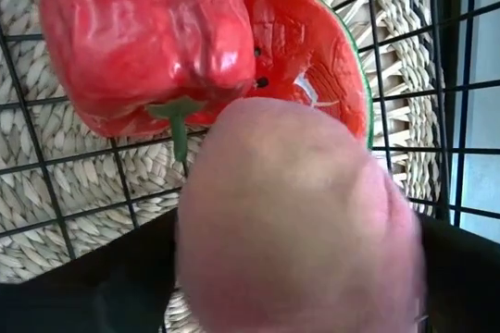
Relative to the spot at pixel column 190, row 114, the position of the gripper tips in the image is lower.
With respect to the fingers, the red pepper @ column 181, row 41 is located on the left.
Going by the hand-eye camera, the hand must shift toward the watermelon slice up.
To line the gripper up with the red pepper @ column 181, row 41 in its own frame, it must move 0.059m up.
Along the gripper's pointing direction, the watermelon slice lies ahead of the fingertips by 0.036m.
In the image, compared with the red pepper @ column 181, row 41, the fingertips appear lower.
